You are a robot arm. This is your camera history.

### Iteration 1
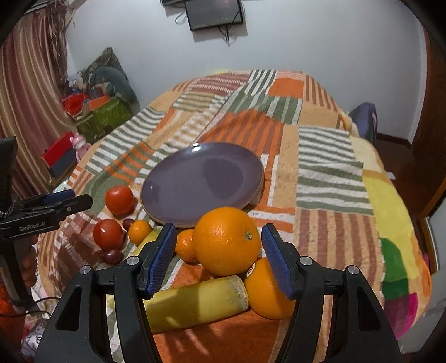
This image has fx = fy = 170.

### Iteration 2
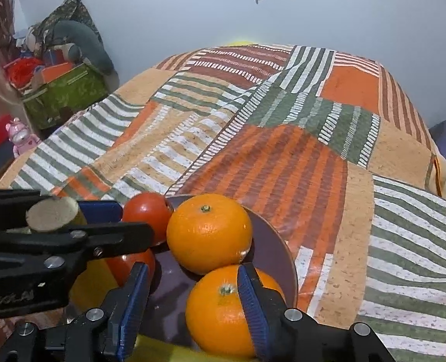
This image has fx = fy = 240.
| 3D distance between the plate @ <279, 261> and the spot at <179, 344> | 9.8cm |
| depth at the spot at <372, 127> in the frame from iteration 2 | 31.3cm |
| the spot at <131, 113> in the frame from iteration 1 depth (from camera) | 148.9cm |
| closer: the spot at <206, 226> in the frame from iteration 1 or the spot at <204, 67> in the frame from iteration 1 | The spot at <206, 226> in the frame from iteration 1 |
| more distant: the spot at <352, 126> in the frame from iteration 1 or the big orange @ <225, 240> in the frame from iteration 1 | The spot at <352, 126> in the frame from iteration 1 |
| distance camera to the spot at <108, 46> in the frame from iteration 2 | 125.4cm |
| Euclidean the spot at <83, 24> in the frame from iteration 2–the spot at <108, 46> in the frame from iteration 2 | 24.4cm |
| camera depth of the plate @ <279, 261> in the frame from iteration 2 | 17.4cm |
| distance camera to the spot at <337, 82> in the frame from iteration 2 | 40.7cm |
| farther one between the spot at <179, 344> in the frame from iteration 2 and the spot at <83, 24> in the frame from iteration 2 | The spot at <83, 24> in the frame from iteration 2 |
